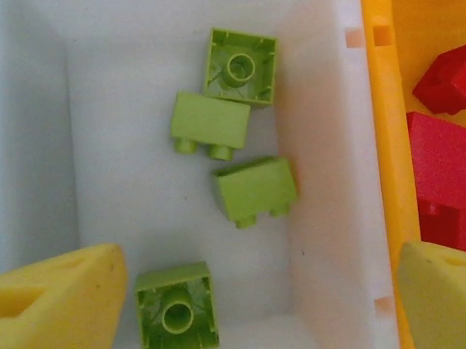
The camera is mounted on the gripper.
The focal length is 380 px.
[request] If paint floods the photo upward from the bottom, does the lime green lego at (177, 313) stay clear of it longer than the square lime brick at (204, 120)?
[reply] no
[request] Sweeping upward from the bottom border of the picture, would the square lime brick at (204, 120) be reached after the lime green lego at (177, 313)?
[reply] yes
